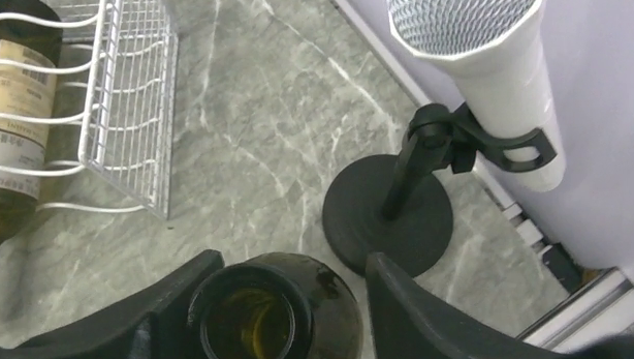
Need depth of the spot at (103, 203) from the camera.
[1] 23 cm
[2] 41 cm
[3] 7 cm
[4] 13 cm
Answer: [2] 41 cm
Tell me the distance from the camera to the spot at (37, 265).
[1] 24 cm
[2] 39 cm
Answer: [2] 39 cm
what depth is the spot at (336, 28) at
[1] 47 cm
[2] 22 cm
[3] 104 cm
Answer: [1] 47 cm
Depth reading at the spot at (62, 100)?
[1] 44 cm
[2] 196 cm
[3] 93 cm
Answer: [1] 44 cm
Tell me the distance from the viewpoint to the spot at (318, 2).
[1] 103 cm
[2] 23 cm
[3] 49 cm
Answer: [3] 49 cm
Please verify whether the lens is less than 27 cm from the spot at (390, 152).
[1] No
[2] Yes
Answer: [1] No
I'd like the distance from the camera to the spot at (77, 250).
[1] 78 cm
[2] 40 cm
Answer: [2] 40 cm
